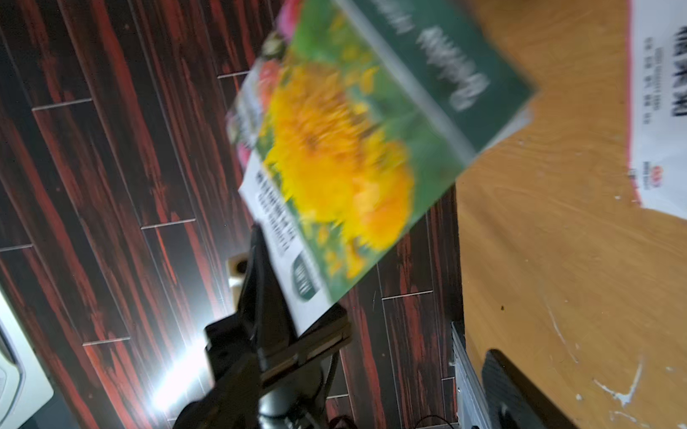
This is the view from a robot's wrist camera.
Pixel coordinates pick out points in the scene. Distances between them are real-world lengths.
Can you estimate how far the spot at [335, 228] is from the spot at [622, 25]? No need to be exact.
about 7 inches
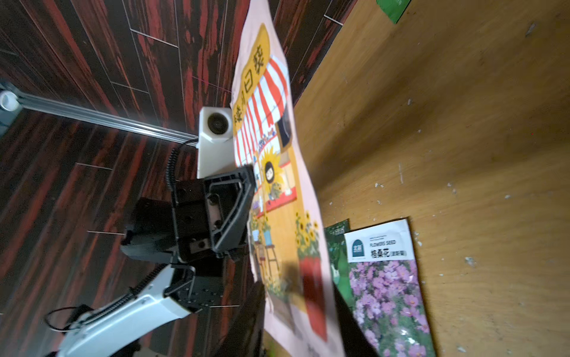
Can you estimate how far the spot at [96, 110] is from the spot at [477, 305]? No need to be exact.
about 47 inches
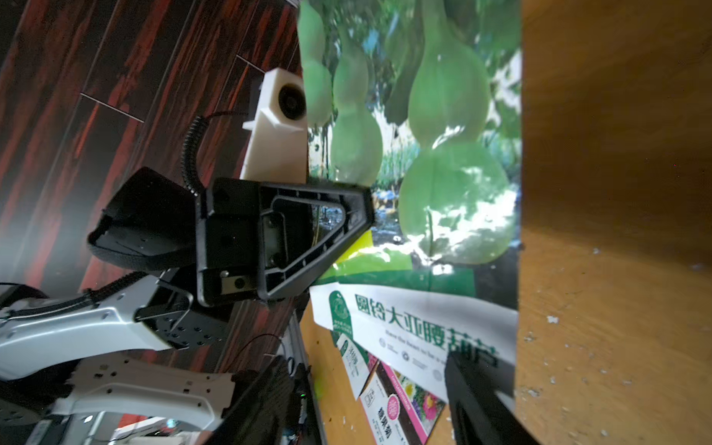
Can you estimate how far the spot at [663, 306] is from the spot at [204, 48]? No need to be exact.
about 33 inches
